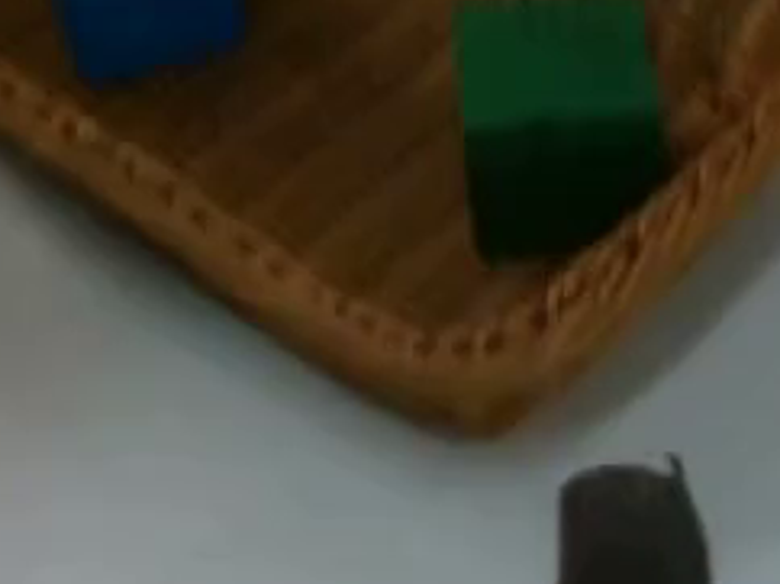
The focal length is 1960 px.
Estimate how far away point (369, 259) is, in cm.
51.4
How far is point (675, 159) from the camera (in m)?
0.53
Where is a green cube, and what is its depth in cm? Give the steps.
Location: (565, 150)
Edge pixels: (466, 133), (661, 114)
Size in the image = √((661 - 466)² + (133 - 114)²) = 196 px
Physical size ≈ 4.7 cm
Depth = focal length · physical size / size in the image = 1960 · 4.7 / 196 = 47.0 cm
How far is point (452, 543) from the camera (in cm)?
45.7
